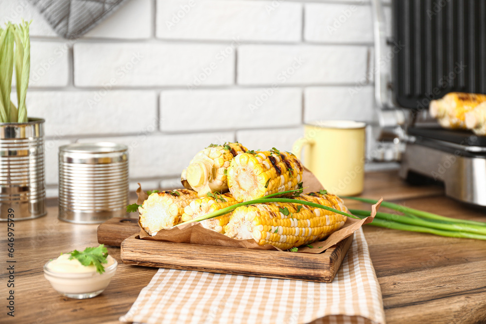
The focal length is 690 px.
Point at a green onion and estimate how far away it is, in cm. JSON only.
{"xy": [266, 200], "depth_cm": 78.1}
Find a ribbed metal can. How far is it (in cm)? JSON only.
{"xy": [93, 181], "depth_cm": 95.7}
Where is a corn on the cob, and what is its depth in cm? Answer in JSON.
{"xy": [286, 222], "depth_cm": 78.0}
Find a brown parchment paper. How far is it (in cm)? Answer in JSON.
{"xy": [226, 241], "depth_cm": 77.8}
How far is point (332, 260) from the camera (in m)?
0.746
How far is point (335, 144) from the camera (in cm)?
112.9
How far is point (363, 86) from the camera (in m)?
1.413
